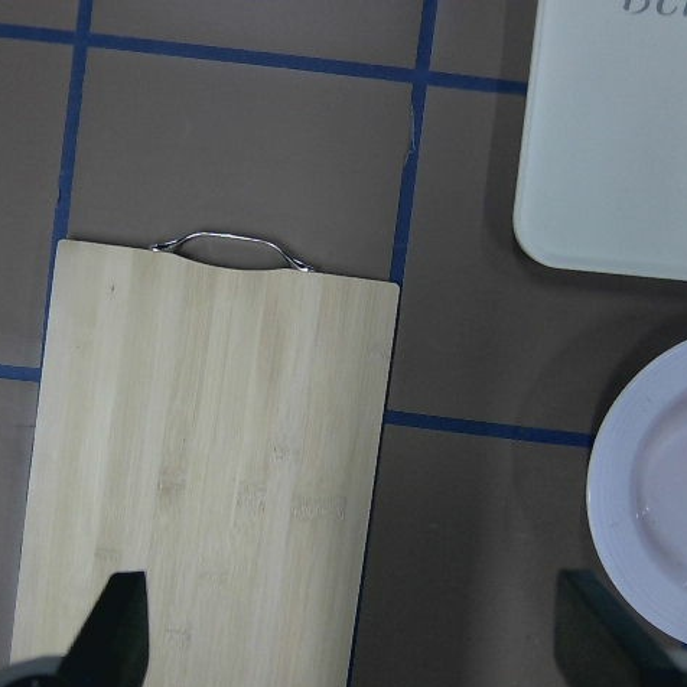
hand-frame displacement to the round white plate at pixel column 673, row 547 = 25 cm right, then 11 cm down, then 30 cm forward
